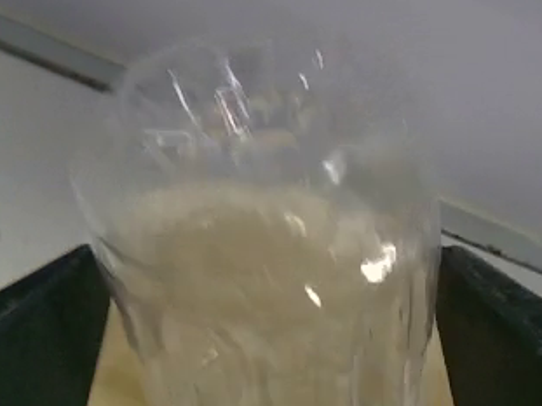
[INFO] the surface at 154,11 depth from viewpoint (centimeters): 49.7
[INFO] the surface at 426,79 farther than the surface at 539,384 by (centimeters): 39.0
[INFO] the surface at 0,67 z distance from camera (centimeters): 52.8
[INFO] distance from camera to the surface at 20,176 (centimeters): 50.1
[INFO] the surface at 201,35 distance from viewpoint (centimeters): 50.5
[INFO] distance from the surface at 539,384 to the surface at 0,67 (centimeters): 51.9
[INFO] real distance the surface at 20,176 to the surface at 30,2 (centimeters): 14.1
